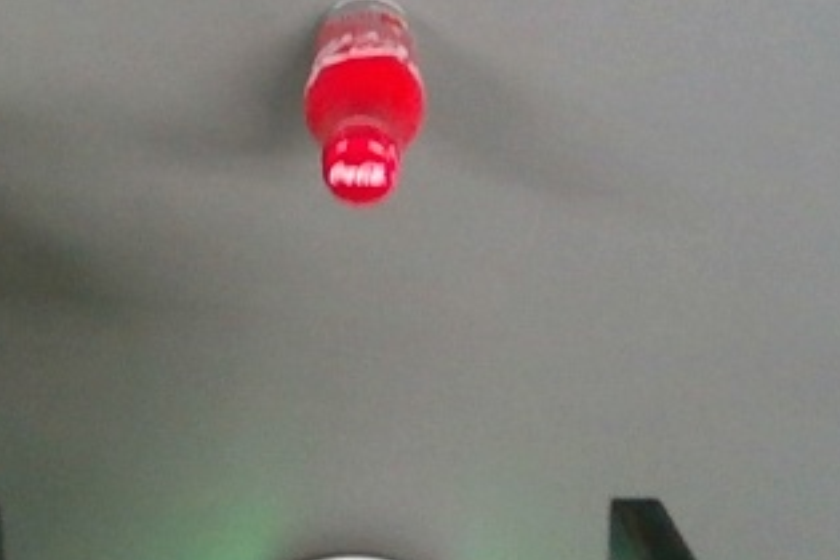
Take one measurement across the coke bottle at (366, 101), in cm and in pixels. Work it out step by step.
Real size: about 5.1 cm
Edge pixels: (302, 101), (425, 101)
Apparent size = 425 - 302 = 123 px
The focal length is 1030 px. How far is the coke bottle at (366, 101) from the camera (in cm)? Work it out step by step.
Depth = focal length * real size / apparent size = 1030 * 5.1 / 123 = 42.7 cm
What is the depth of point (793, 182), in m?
0.565
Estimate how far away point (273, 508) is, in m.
0.642
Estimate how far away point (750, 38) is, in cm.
53.7
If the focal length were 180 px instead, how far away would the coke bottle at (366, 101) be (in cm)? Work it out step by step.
Depth = focal length * real size / apparent size = 180 * 5.1 / 123 = 7.5 cm
